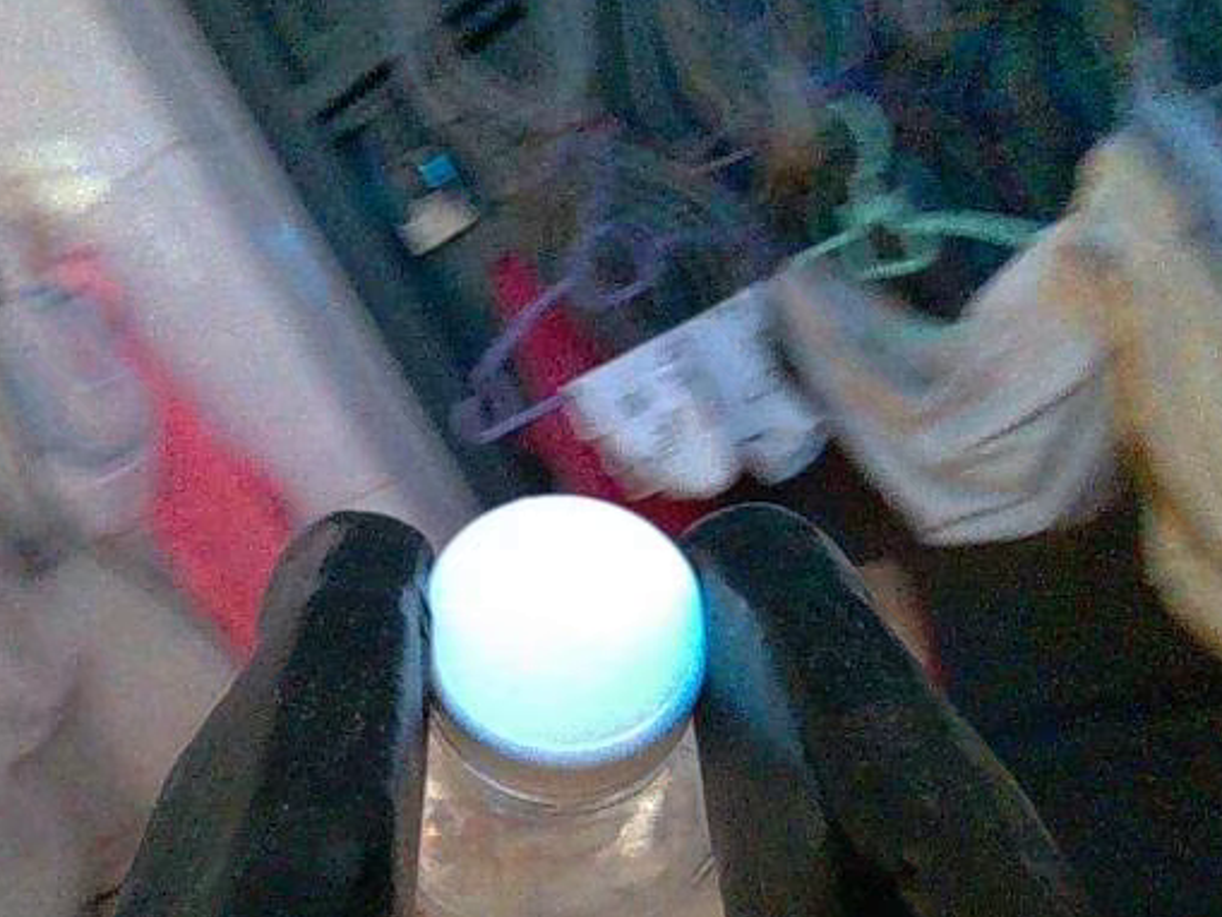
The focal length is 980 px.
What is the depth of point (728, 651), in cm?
8.2
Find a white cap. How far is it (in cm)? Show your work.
Pixel: (567, 618)
Opposite edges: (561, 499), (575, 794)
Size in pixels = √((575 − 561)² + (794 − 499)²) = 295 px
True size ≈ 2.8 cm
Distance from the camera = focal length × true size / size in pixels = 980 × 2.8 / 295 = 9.3 cm
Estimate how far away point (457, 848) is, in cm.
10.9
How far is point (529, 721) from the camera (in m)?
0.084
